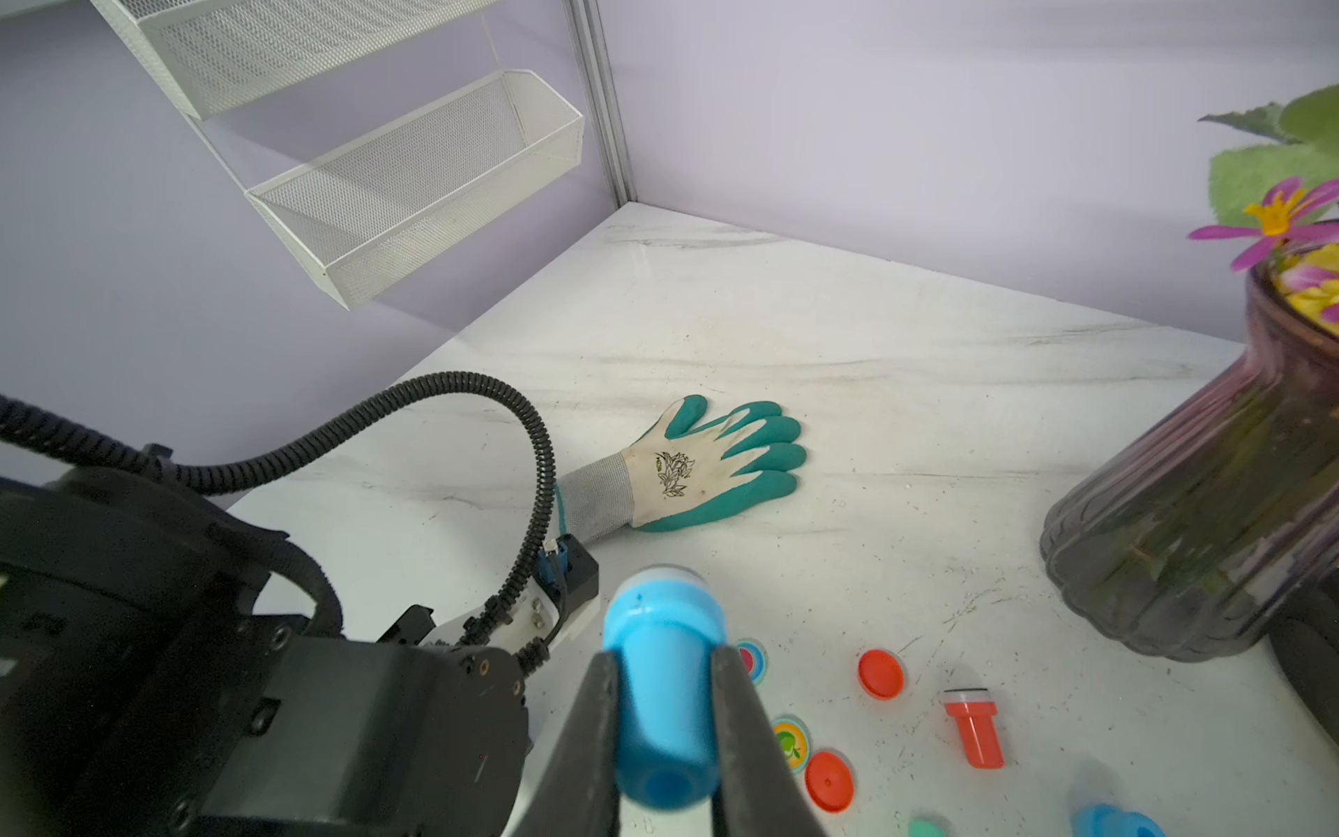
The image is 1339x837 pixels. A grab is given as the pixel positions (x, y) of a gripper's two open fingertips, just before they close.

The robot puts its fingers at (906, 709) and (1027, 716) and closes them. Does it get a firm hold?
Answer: Yes

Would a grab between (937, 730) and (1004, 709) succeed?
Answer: Yes

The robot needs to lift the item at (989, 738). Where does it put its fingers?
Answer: [[931, 732], [1013, 731]]

